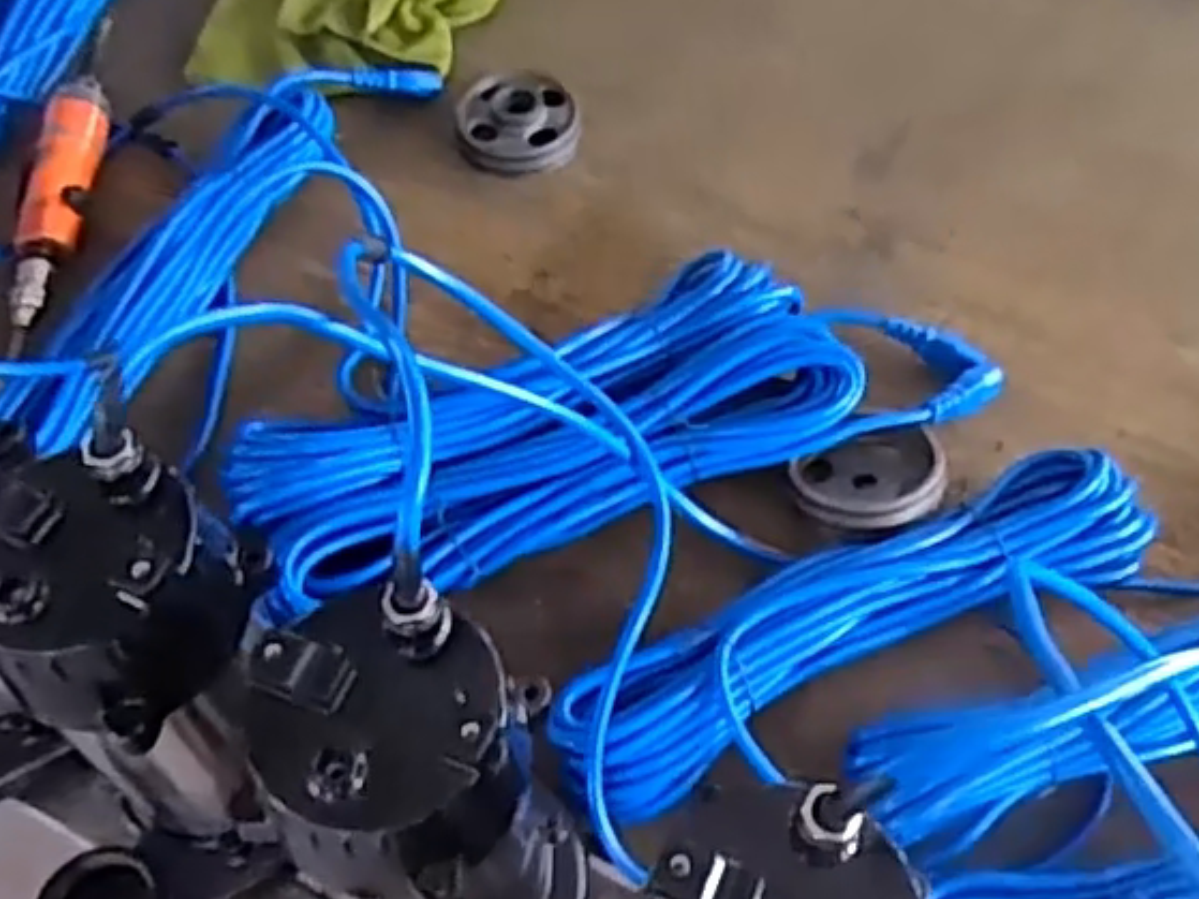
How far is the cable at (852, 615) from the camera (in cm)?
64.8
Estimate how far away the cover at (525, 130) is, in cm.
88.6
